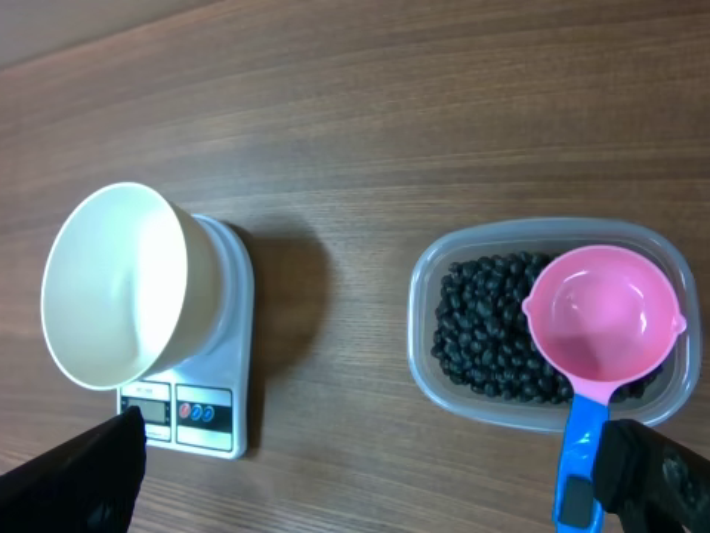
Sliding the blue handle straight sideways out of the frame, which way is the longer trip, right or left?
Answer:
Left.
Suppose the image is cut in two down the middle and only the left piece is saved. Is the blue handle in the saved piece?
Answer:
No.
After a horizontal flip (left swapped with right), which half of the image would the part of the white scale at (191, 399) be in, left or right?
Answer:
Right.
